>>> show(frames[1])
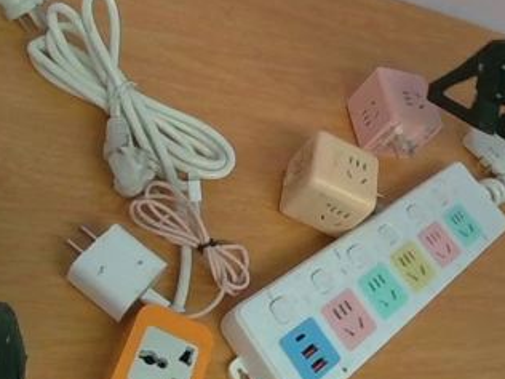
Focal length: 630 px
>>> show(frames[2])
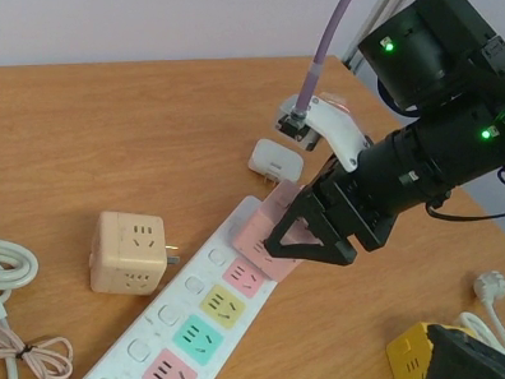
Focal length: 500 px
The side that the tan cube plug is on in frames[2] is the left.
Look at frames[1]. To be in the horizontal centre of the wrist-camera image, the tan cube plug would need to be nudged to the left.
